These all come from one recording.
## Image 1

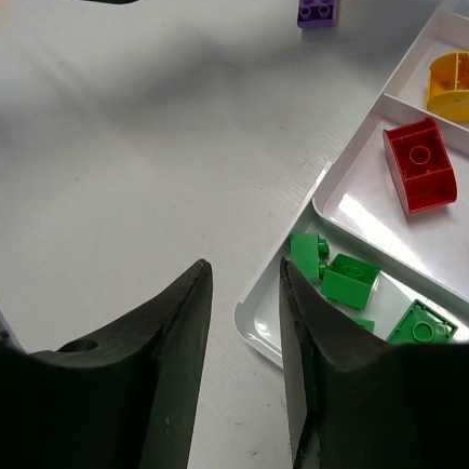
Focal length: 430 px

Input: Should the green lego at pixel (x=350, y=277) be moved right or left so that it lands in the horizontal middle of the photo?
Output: Left.
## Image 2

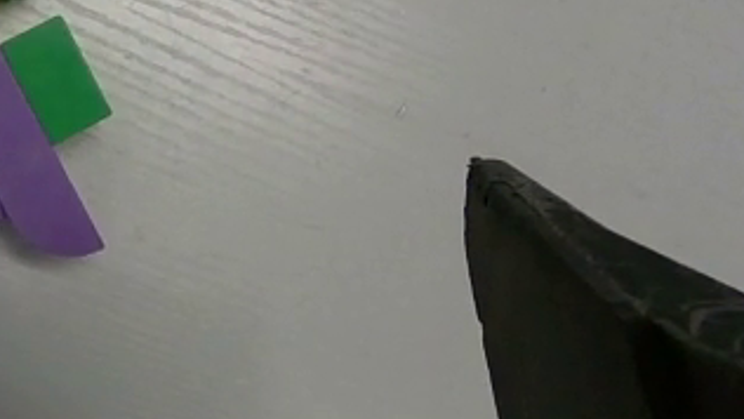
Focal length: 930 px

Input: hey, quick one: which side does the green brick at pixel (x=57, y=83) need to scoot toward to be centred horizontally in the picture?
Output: Right.
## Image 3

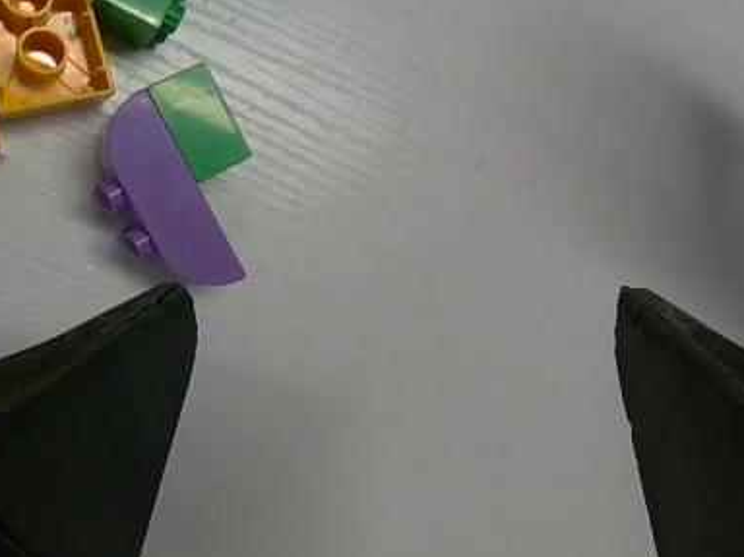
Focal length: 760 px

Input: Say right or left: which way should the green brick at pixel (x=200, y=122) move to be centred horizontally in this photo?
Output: Right.
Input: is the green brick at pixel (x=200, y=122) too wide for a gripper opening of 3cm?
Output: No.
